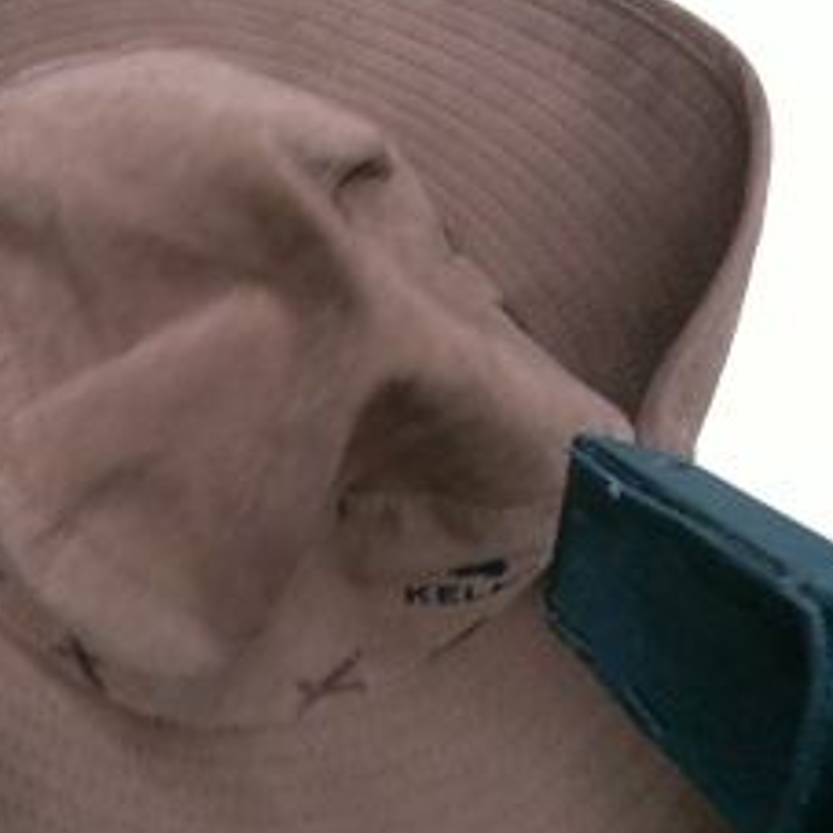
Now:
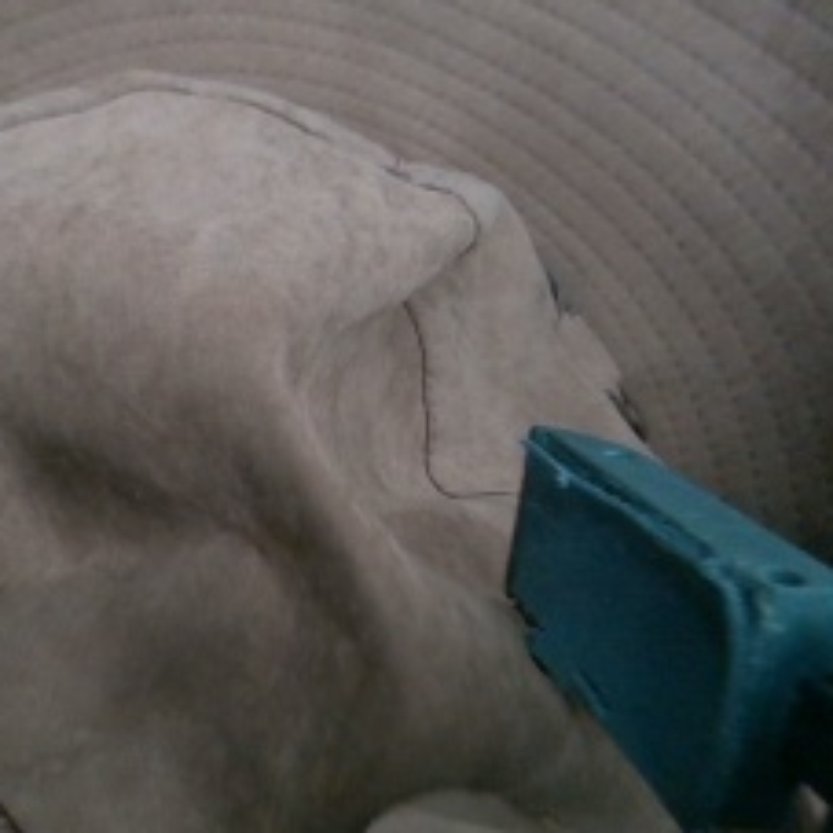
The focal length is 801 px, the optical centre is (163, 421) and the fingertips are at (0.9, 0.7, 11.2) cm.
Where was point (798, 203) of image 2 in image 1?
[606, 159]
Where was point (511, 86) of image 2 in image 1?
[399, 94]
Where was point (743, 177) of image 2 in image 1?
[568, 146]
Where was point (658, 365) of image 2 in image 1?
[529, 288]
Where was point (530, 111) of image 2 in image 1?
[415, 112]
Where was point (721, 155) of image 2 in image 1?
[551, 132]
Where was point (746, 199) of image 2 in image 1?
[573, 161]
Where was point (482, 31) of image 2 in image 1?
[373, 56]
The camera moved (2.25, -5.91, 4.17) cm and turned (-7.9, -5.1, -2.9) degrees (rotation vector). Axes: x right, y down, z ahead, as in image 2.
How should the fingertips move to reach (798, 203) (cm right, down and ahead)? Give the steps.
Same point in image 1: (606, 159)
Lens distortion: small
With the camera's turn undone = (606, 159) rotated by (7.9, 5.1, 2.9) degrees = (751, 38)
Parallax in y = 38 − 203 = -165 px
Pixels from centre = 38 − 421 = -383 px
Depth = (focal length × move down − pixels from centre × move ahead) ÷ parallax = (801 × (-5.91) − (-383) × 4.17) ÷ (-165) = (-4733.91 − (-1597.11)) ÷ (-165) = -3136.8 ÷ (-165) = 19.0 cm
Right of the camera = (x − centre x) × depth ÷ focal length = (798 − 163) × 19.0 ÷ 801 = 15.1 cm
Down from the camera = (y − centre y) × depth ÷ focal length = (203 − 421) × 19.0 ÷ 801 = -5.2 cm
Offset = (right, down, depth) − fingertips = (15.1, -5.2, 19.0) − (0.9, 0.7, 11.2) = (14.2, -5.9, 7.8) cm
Between the fingers? no
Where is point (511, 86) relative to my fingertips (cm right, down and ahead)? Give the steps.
Same point in image 1: (399, 94)
Lens distortion: small
With the camera's turn undone = (399, 94) rotated by (7.9, 5.1, 2.9) degrees = (520, -41)
Parallax in y = -41 − 86 = -127 px
Pixels from centre = -41 − 421 = -462 px
Depth = (focal length × move down − pixels from centre × move ahead) ÷ parallax = (801 × (-5.91) − (-462) × 4.17) ÷ (-127) = (-4733.91 − (-1926.54)) ÷ (-127) = -2807.37 ÷ (-127) = 22.1 cm
Right of the camera ≈ 9.7 cm
Down from the camera ≈ -9.3 cm
Offset = (right, down, depth) − fingertips = (9.7, -9.3, 22.1) − (0.9, 0.7, 11.2) = (8.8, -10.0, 10.9) cm
Between the fingers? no
